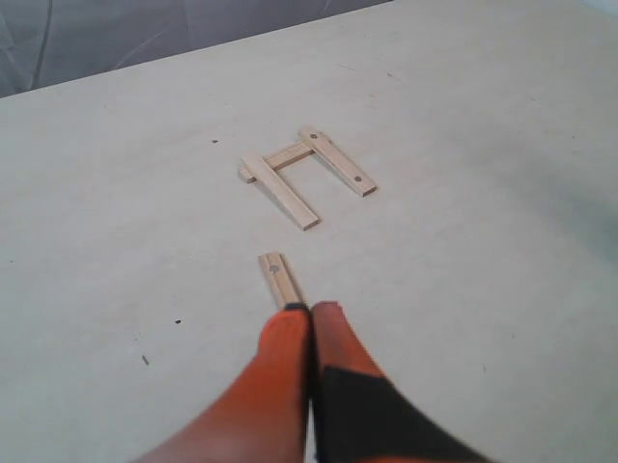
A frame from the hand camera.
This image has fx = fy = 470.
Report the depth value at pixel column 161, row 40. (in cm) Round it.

I'd estimate 75 centimetres.

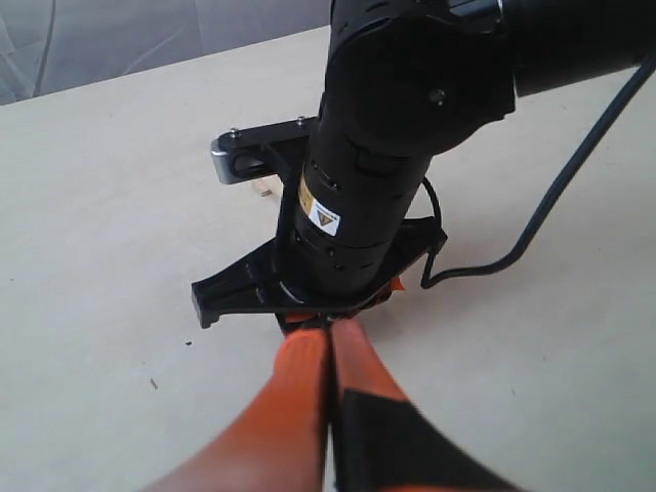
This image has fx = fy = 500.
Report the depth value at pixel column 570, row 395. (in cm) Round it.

I'd estimate 36 centimetres.

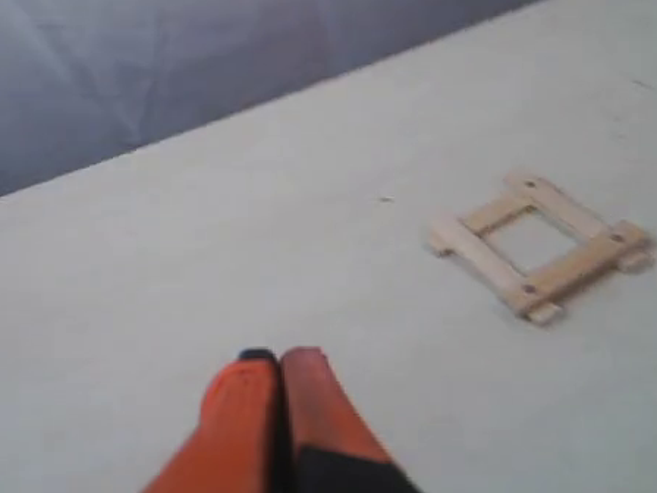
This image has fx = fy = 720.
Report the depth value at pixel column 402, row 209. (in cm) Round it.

I'd estimate 56 centimetres.

